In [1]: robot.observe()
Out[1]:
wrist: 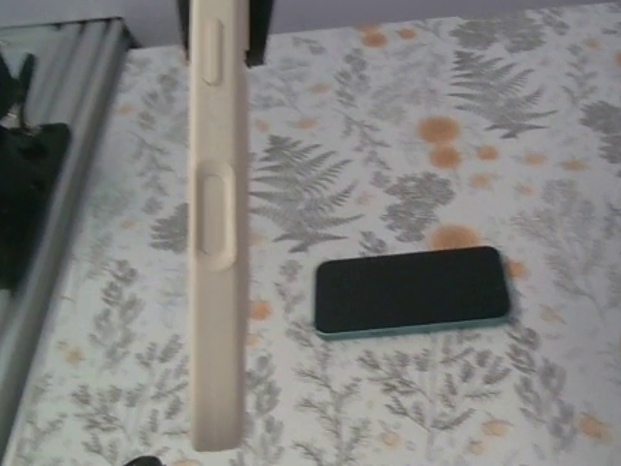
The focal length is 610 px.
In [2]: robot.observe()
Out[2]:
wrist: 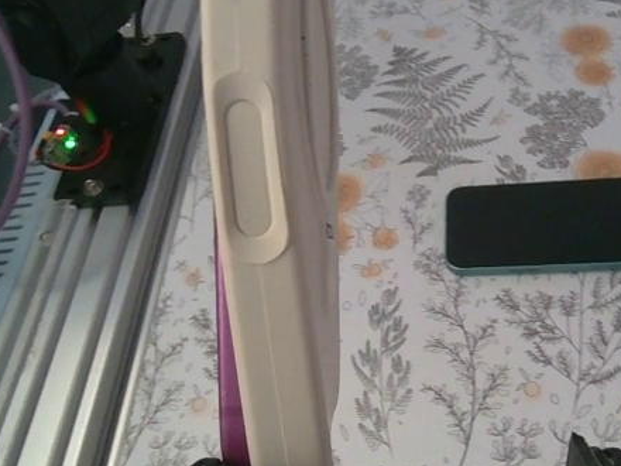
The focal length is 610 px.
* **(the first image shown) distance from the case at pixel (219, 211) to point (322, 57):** 58.0 cm.
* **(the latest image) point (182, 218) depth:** 48.2 cm.
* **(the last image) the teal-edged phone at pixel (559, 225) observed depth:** 38.3 cm.
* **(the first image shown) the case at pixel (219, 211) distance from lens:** 14.3 cm.
